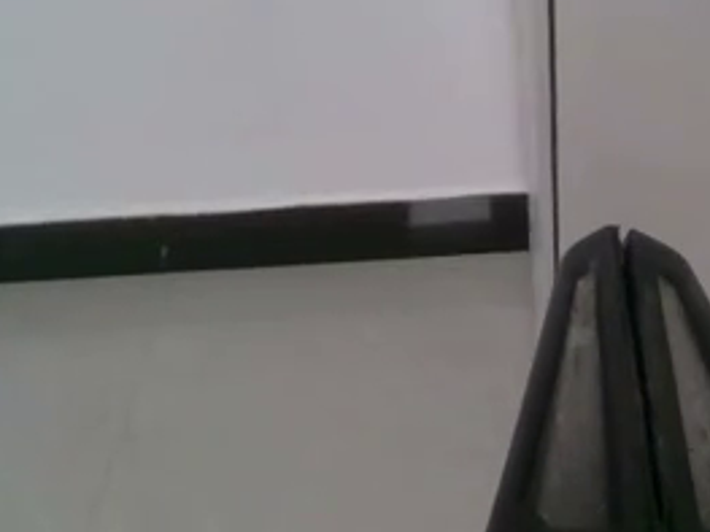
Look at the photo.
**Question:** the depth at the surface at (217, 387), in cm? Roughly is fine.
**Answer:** Around 93 cm

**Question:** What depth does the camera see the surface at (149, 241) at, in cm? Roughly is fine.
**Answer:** Around 104 cm

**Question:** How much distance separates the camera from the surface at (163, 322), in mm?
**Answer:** Around 1004 mm

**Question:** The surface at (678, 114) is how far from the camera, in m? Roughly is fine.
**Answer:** Around 0.57 m

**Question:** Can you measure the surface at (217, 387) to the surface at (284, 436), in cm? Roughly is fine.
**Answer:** Around 10 cm

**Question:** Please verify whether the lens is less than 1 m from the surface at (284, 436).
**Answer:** Yes

